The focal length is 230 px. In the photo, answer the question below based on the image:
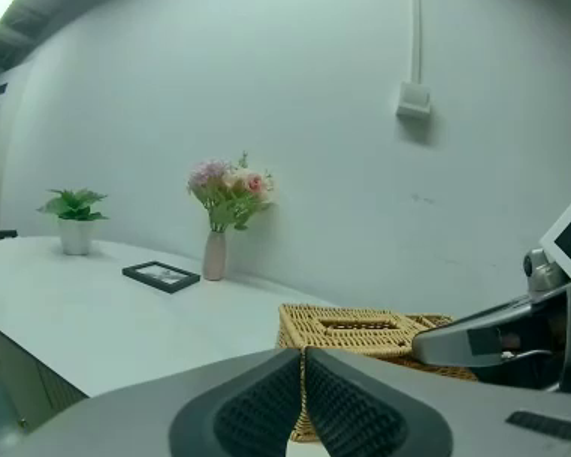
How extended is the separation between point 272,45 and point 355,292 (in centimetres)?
85.7

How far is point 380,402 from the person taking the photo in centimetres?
5.6

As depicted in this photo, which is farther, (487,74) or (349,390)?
(487,74)

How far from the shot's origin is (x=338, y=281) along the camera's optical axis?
63.2cm

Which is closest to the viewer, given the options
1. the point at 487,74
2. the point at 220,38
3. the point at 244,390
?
the point at 244,390

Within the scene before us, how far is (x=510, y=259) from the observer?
0.507 m

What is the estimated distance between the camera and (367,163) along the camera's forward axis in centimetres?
61.1

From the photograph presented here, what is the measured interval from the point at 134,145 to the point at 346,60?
0.842 m

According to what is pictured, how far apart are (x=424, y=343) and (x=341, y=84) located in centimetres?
71.6

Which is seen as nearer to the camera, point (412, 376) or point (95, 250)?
point (412, 376)

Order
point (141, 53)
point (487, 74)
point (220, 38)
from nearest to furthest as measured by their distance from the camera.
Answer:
point (487, 74) < point (220, 38) < point (141, 53)

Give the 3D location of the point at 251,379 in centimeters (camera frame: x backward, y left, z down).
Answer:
(-7.4, 1.3, 5.5)

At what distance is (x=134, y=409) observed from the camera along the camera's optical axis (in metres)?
0.049

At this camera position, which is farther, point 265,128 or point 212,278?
point 265,128

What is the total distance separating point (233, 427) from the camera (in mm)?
58

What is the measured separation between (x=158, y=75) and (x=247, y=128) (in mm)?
525

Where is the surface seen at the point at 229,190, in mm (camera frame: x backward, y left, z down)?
(-546, 137, -93)

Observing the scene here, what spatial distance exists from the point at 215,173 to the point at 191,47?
68.2 centimetres

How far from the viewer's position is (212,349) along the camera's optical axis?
1.027ft

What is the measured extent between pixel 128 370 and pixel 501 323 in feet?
1.228

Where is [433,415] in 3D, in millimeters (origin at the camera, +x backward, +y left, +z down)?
(-45, -41, 53)

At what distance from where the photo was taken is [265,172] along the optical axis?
26.08 inches

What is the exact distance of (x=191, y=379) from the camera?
0.233 feet
